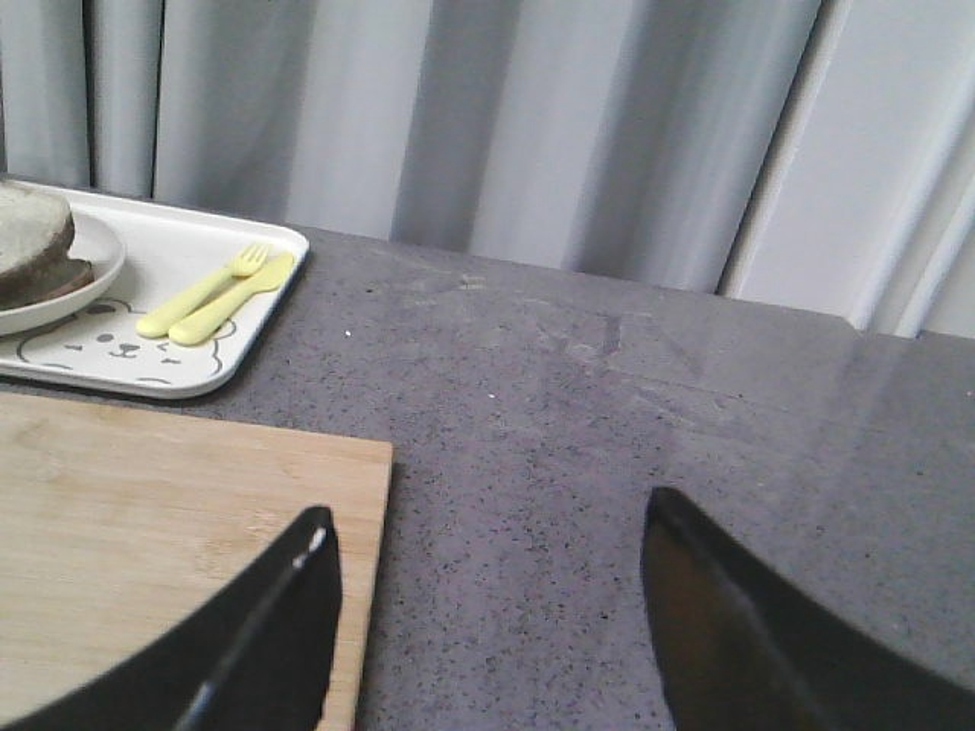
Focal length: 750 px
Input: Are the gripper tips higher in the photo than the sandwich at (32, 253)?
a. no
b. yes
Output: a.
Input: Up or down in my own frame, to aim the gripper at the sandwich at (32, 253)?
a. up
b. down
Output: b.
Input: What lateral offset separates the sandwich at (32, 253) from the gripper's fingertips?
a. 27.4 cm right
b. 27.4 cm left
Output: b.
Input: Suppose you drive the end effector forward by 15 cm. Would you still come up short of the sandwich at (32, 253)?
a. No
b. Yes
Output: b.
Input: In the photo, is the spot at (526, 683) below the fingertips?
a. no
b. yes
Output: b.
